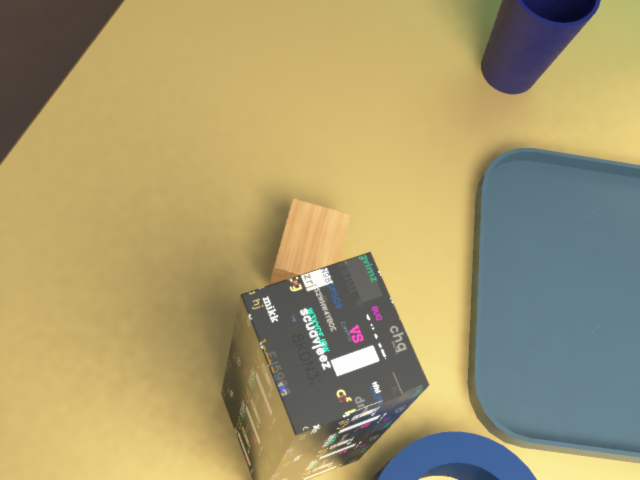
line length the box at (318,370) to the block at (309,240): 0.211 meters.
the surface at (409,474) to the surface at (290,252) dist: 0.165 meters.
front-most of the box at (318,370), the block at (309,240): The box.
